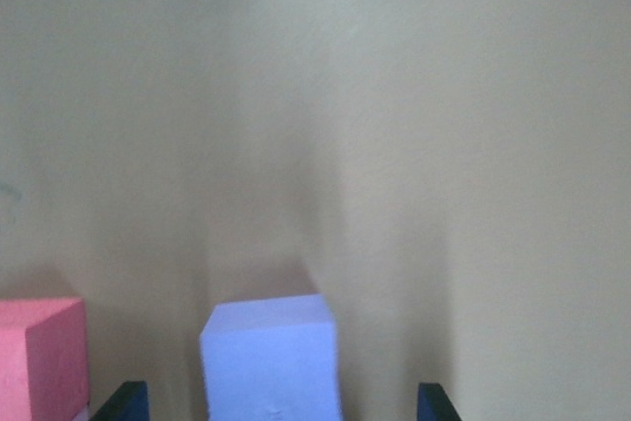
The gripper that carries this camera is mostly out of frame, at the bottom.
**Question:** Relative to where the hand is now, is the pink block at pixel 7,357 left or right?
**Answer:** Going by the photo, left.

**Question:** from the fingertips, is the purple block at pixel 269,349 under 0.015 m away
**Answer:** no

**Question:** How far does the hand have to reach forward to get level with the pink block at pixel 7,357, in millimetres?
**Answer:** That'd be 30 mm.

